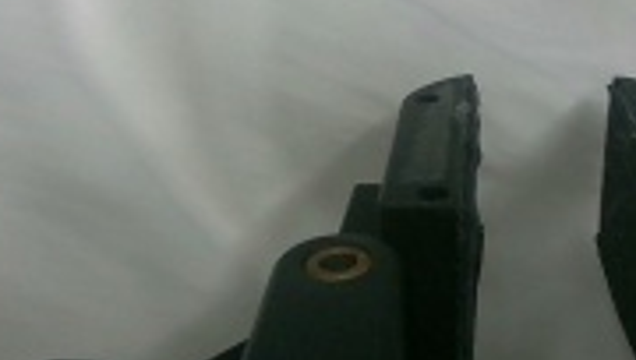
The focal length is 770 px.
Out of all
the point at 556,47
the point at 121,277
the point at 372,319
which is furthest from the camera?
the point at 556,47

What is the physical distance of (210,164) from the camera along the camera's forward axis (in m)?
0.166

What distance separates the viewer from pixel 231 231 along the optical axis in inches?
6.26

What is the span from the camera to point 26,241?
15.6 cm

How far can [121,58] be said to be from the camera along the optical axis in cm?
17.6

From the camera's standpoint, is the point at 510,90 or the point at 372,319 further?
the point at 510,90

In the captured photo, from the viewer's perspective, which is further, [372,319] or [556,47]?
[556,47]

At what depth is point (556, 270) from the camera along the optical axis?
15.8 cm

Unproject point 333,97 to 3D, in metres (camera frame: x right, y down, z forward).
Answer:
(0.004, -0.019, 0.175)

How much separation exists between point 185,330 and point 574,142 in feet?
0.304

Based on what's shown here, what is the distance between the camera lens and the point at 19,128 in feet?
0.549

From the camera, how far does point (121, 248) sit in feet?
0.512

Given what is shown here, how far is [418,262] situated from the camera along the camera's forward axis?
0.077 meters

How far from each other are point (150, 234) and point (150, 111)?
28 mm

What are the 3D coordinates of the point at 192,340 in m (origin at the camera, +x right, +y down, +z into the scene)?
(-0.022, 0.029, 0.148)

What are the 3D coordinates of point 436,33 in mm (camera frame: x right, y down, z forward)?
(30, -36, 188)

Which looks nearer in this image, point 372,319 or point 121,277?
point 372,319

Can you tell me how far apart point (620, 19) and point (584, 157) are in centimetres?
5.0

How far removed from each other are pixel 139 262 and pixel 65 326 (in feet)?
0.053

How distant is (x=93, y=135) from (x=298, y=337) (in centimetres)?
11.4

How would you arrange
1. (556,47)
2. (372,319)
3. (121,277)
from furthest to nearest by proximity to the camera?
(556,47) > (121,277) > (372,319)

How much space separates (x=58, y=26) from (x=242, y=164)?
52 millimetres

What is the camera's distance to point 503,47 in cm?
18.8
